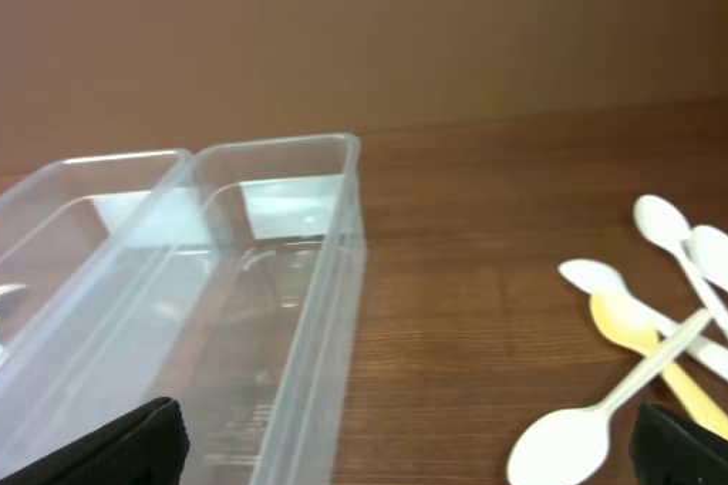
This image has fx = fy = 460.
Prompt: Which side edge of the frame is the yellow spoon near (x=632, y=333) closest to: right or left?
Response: right

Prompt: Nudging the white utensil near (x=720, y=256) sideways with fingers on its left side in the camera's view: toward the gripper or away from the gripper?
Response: away from the gripper

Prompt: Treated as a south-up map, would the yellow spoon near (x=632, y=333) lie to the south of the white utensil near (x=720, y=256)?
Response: no

